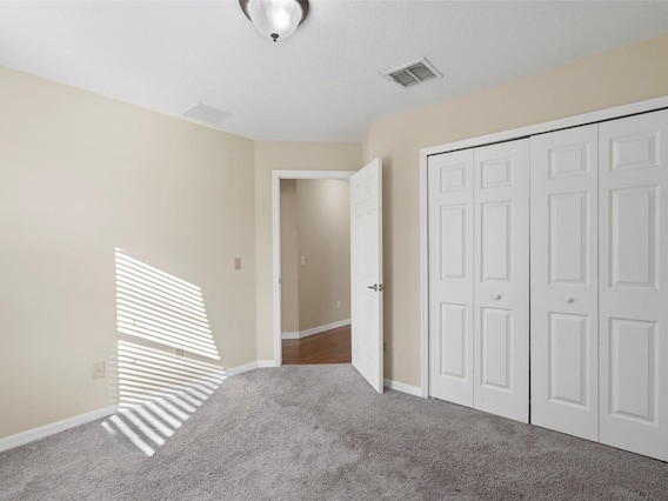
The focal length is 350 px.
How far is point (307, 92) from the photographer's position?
2.65 meters

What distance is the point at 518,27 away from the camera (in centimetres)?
189

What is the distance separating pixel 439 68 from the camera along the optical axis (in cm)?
233

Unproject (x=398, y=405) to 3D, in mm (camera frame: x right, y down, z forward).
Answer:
(524, 1262, 2848)

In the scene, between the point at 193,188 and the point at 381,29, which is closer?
the point at 381,29

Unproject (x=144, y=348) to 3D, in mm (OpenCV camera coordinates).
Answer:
(-1602, 830, 2977)

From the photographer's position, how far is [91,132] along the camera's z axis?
2665 millimetres

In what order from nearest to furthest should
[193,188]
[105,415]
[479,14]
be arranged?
[479,14] → [105,415] → [193,188]

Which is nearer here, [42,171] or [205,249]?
[42,171]

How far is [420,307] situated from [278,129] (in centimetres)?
218

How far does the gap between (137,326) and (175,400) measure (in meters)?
0.72

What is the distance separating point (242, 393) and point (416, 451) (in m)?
1.62

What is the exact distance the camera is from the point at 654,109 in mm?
2015

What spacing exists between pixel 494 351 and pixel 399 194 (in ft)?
4.93

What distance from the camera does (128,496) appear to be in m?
1.84

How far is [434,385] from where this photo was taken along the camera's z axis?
2.95 metres

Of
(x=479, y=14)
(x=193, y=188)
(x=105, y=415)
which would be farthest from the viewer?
(x=193, y=188)

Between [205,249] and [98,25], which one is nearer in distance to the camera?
[98,25]

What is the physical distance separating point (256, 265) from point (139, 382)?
153 centimetres

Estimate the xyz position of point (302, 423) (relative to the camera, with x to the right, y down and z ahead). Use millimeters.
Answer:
(-227, 1271, 2565)

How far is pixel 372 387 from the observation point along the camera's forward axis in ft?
10.5

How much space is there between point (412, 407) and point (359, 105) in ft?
8.21

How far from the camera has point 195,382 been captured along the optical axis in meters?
3.31
